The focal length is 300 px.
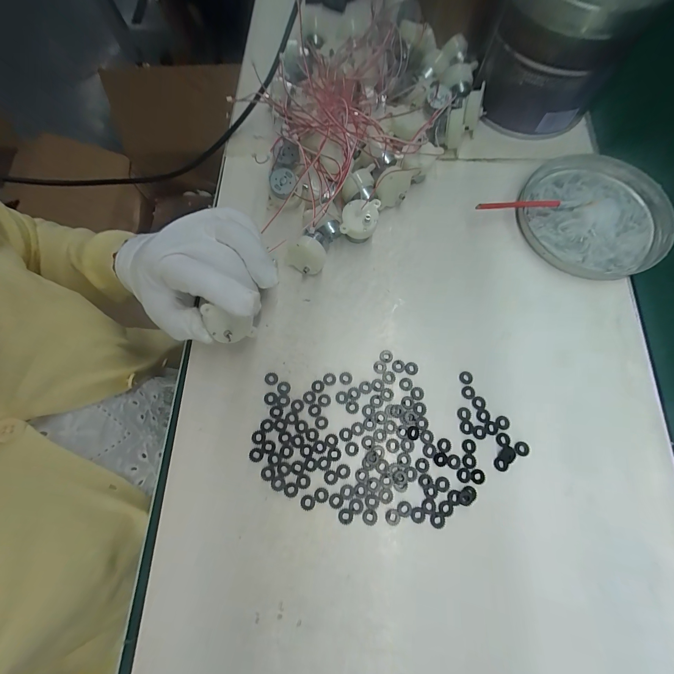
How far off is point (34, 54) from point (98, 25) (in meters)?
0.327

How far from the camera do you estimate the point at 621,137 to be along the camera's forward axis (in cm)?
37.6

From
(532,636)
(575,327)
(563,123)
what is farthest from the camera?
(563,123)

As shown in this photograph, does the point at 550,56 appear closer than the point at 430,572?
No

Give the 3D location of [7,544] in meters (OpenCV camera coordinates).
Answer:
(-0.170, 0.107, 0.154)

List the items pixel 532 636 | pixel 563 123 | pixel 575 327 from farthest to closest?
1. pixel 563 123
2. pixel 575 327
3. pixel 532 636

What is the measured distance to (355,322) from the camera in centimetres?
25.9

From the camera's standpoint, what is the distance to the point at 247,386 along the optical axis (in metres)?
0.240

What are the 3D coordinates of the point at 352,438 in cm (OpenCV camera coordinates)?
(1.2, 8.0, 23.2)

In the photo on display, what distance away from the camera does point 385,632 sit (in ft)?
0.647

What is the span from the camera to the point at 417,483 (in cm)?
22.3

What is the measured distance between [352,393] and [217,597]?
165mm

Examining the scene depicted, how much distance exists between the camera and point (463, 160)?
12.24 inches

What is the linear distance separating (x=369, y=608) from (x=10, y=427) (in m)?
0.246

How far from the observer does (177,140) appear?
0.664 m

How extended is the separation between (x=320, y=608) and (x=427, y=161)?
368mm

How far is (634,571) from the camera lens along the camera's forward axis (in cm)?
20.4

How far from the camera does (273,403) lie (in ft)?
0.783

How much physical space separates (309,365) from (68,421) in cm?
16.6

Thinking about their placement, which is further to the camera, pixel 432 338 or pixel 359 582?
pixel 432 338

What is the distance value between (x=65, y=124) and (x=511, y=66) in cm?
187.8

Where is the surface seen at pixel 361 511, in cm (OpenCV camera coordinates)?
(1.8, 12.8, 21.8)
